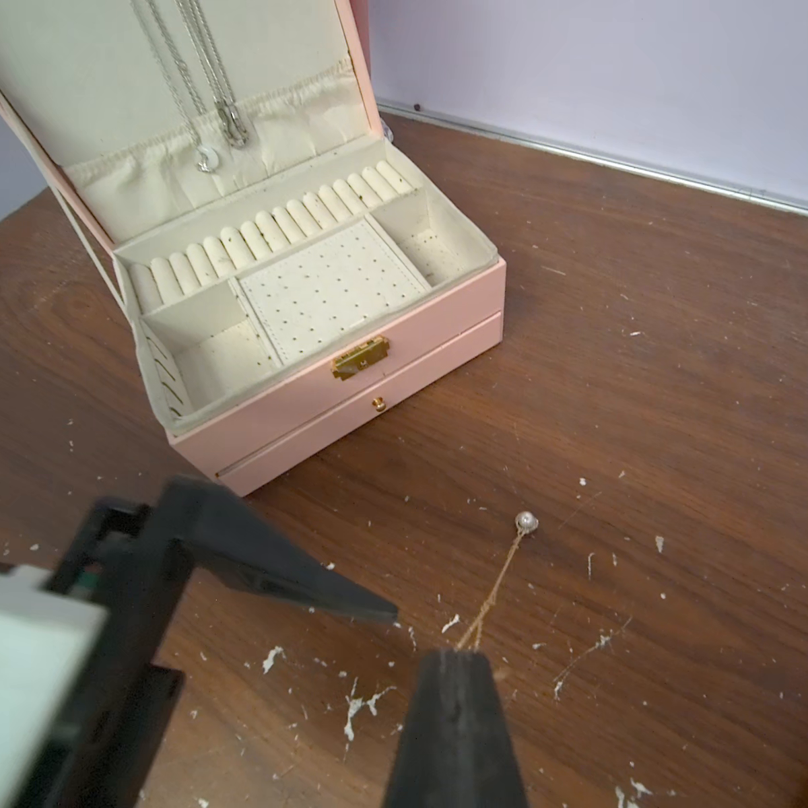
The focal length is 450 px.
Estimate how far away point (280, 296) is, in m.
0.330
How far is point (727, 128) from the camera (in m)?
0.414
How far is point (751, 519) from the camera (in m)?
0.305
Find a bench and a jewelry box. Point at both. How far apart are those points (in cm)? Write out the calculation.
Bench: at (751, 419), depth ≈ 34.3 cm
Jewelry box: at (304, 417), depth ≈ 30.6 cm
Offset in the image plane ≈ 32.8 cm
Depth offset = 34.3 - 30.6 = 3.7 cm
Total distance = √(offset in the image plane² + depth offset²) = √(32.8² + 3.7²) = 33.0 cm
